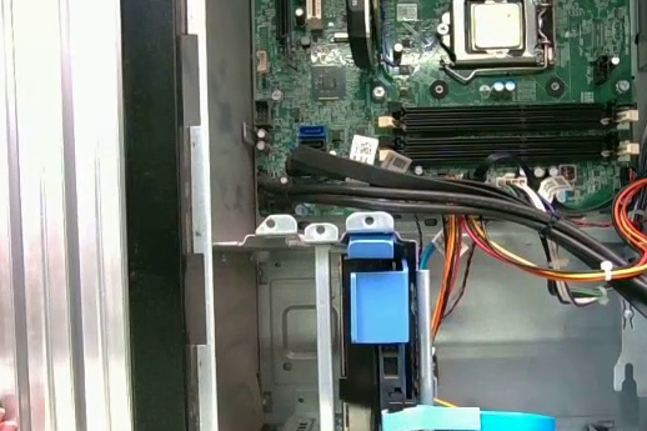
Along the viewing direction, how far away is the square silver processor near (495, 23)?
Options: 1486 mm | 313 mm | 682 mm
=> 313 mm
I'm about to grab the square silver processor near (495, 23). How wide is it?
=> 34 mm
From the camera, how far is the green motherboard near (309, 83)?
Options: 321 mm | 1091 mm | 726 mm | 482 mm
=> 321 mm
